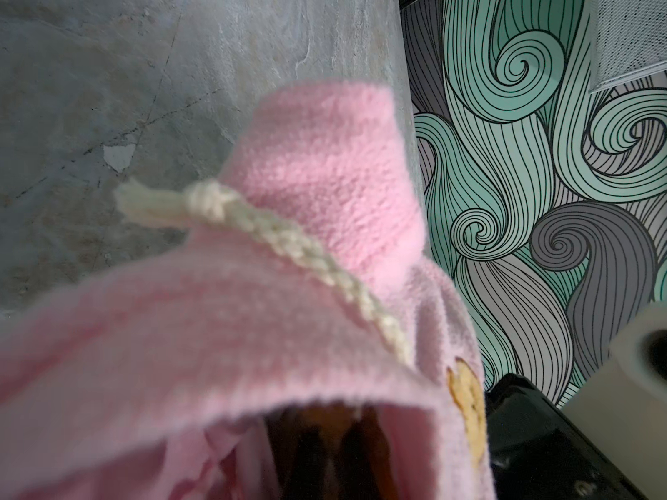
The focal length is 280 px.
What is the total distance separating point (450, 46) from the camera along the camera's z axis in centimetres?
60.8

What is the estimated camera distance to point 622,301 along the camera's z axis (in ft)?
1.78

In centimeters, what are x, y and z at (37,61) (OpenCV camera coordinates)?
(-15.9, -9.5, 14.8)

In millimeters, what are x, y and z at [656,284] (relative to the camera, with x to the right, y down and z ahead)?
(574, 58, 516)

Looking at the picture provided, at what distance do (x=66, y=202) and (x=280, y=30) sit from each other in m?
0.26

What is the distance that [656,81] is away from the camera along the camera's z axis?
472 mm

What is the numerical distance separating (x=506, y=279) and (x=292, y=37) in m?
0.61

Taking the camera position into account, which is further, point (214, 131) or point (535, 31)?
point (535, 31)

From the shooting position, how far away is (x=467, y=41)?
592 mm

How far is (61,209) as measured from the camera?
15.0cm

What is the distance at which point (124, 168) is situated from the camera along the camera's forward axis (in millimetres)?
176

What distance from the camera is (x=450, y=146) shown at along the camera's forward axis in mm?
648

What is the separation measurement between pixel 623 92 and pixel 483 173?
0.746ft

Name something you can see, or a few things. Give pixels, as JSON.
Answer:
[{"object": "garment", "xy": [277, 281]}]

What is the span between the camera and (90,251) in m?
0.16

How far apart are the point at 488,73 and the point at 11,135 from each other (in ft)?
2.33

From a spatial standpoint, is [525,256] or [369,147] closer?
[369,147]

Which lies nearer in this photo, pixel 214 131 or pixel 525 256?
pixel 214 131
